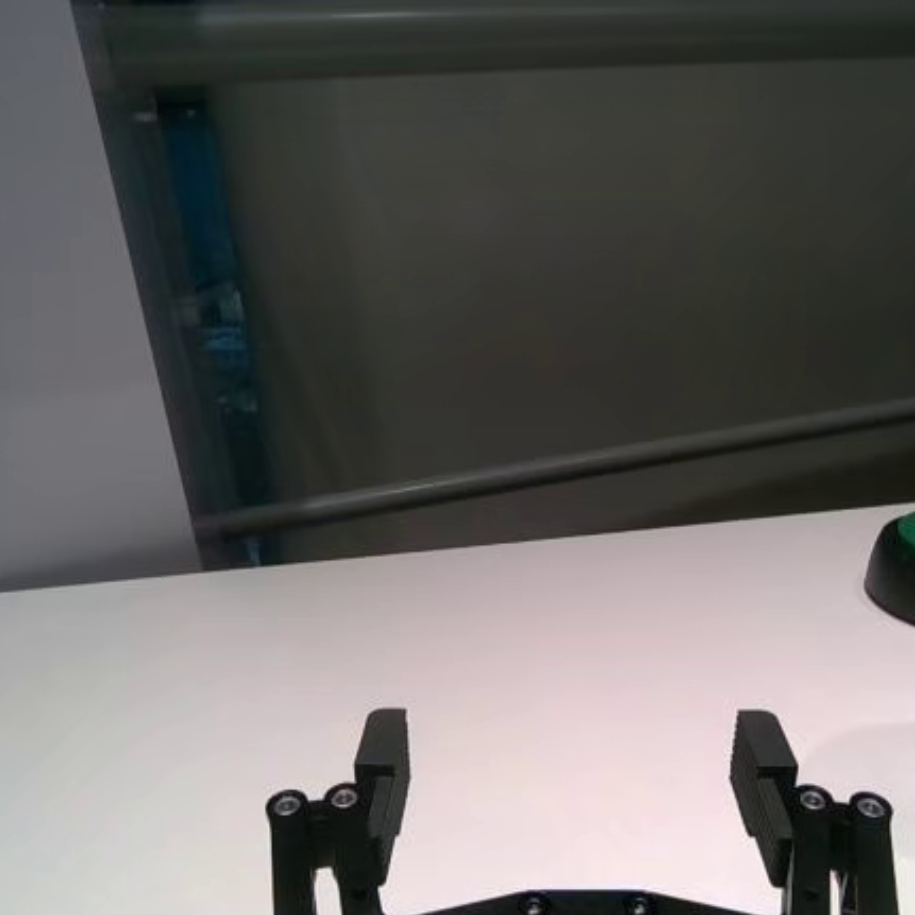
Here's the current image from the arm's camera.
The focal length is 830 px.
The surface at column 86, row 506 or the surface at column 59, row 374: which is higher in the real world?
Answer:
the surface at column 59, row 374
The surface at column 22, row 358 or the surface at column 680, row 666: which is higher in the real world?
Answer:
the surface at column 22, row 358
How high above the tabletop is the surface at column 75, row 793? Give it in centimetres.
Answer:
0.0 centimetres
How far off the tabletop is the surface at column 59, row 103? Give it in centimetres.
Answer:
25.2 centimetres
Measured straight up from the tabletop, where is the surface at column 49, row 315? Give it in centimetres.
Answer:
15.0 centimetres
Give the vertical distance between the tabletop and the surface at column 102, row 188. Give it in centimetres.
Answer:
21.2 centimetres
